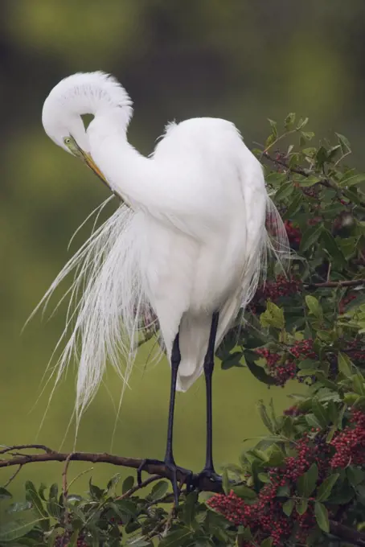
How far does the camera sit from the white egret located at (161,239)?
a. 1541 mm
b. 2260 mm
b. 2260 mm
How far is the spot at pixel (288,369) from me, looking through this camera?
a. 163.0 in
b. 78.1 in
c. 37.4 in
b. 78.1 in
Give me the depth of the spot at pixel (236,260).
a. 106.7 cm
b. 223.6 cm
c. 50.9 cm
b. 223.6 cm
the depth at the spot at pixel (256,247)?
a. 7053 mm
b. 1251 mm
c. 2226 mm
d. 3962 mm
c. 2226 mm
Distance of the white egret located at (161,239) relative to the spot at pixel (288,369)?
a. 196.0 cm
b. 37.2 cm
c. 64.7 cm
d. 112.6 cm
b. 37.2 cm
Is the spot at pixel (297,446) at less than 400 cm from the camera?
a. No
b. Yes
b. Yes
